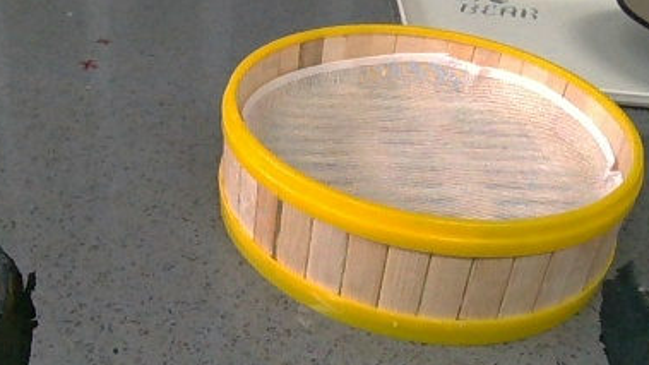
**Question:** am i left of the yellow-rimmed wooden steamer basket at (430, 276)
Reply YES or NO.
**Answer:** YES

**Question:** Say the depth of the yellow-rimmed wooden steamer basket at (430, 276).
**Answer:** 28.4 cm

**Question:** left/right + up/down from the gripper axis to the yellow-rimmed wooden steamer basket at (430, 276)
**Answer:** right: 6.7 cm, down: 11.4 cm

